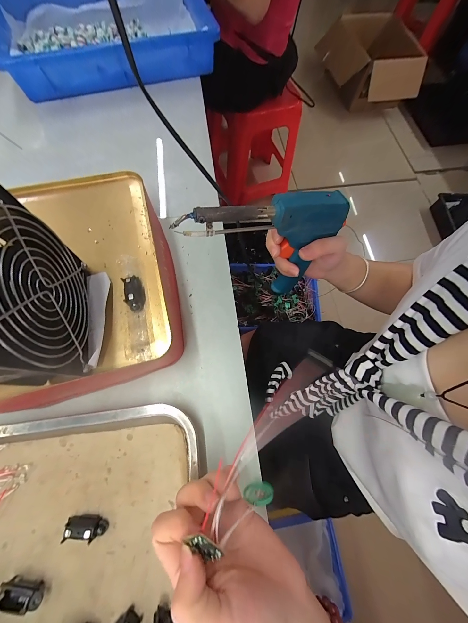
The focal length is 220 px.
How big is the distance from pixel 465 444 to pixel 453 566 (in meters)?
0.087

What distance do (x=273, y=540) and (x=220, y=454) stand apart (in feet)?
0.263

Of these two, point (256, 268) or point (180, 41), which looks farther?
point (256, 268)

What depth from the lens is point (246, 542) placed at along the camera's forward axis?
0.174 metres

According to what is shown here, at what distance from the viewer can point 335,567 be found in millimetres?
671

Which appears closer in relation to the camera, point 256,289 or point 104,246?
point 104,246

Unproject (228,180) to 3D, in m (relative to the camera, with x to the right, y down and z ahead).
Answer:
(-0.031, -0.729, 1.248)

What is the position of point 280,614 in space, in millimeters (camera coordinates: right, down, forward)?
(28, 185, 137)

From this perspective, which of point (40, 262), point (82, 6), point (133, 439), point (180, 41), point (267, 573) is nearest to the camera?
point (267, 573)

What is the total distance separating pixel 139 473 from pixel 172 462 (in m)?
0.035

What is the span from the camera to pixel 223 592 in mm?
141

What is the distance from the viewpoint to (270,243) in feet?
0.874

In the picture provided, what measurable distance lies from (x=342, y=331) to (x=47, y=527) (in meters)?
0.512

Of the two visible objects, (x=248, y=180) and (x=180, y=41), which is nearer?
(x=180, y=41)

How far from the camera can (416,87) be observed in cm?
161.9

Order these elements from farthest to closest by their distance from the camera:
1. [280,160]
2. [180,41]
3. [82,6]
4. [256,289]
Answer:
[280,160] > [256,289] > [82,6] > [180,41]

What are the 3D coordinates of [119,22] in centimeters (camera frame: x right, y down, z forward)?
(-7.6, -19.1, 14.9)

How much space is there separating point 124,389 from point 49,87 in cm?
52.4

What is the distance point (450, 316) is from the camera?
0.668 feet

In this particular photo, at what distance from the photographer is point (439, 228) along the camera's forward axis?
1318 mm

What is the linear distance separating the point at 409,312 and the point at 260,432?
0.933 feet

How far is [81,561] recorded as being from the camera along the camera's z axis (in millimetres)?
206

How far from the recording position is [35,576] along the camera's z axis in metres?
0.203
